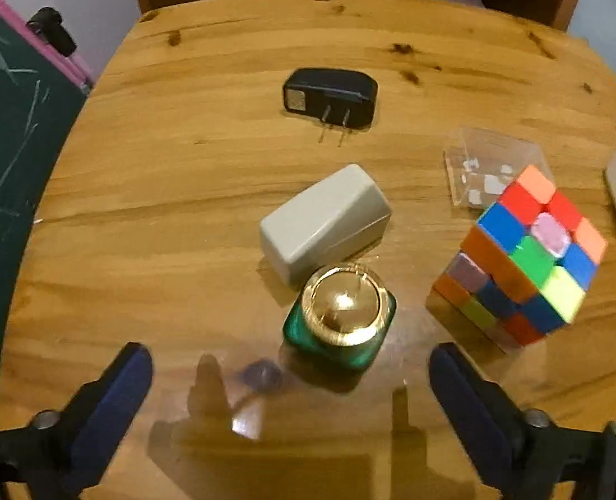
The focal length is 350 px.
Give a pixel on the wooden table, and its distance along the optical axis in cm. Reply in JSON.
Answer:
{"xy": [186, 188], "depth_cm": 19.6}

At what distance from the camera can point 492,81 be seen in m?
0.253

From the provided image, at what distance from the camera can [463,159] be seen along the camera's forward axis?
8.00 inches

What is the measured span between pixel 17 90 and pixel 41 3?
1.738 feet

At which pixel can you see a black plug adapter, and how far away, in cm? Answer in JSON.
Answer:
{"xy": [330, 96], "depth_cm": 20.1}

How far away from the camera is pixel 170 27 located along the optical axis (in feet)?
0.985

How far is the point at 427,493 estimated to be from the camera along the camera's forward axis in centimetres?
12.1

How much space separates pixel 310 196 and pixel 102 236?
13.1 centimetres

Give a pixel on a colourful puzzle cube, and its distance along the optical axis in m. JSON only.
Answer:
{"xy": [525, 267], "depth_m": 0.111}

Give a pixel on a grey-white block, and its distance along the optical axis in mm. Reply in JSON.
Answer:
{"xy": [326, 222], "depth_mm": 138}

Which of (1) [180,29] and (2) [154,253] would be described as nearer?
(2) [154,253]

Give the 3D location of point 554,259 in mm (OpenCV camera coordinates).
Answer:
(98, 4, 112)

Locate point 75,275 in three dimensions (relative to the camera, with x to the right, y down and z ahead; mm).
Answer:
(-137, 15, 170)

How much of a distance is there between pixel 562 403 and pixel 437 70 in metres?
0.265

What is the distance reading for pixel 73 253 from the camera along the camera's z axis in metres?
0.176

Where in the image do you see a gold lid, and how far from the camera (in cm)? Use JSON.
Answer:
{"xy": [340, 317], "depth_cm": 11.6}

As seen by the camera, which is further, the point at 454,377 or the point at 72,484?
the point at 454,377

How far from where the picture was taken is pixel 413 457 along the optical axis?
130 mm

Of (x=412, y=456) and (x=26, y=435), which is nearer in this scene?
(x=26, y=435)

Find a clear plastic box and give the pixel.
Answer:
(489, 169)

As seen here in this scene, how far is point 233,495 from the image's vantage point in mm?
122

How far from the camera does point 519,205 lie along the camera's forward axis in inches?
4.85

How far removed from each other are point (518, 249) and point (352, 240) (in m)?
0.073
